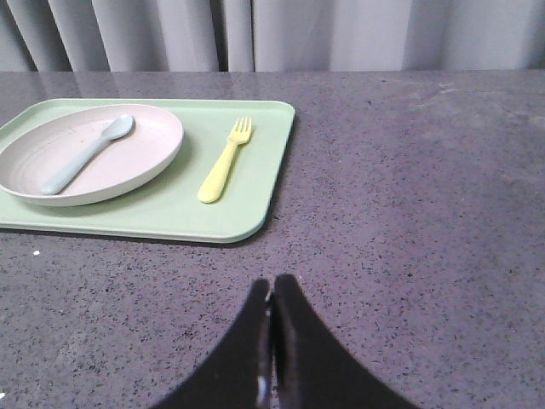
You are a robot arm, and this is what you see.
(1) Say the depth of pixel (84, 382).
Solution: ~27.0 cm
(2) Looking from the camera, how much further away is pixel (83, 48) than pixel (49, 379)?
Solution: ~46.7 cm
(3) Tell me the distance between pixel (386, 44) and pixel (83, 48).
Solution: ~51.3 cm
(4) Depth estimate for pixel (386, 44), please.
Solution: ~62.1 cm
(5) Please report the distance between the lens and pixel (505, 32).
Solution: ~58.5 cm
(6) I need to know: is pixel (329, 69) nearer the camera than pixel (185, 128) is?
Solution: No
